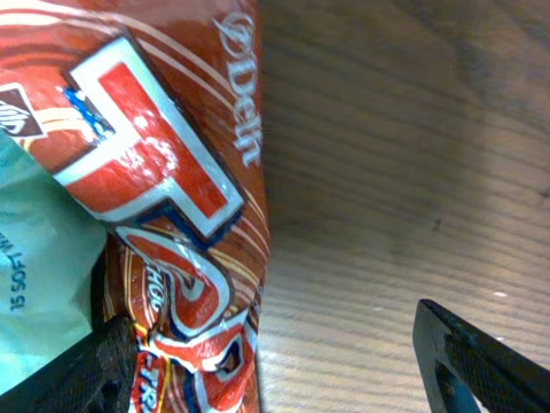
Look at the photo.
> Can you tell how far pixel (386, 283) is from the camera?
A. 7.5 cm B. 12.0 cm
B. 12.0 cm
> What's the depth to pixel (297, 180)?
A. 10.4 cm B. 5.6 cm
A. 10.4 cm
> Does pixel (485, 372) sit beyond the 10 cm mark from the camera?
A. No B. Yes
A. No
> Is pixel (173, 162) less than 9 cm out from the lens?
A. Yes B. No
A. Yes
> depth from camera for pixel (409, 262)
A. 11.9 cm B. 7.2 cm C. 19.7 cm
A. 11.9 cm
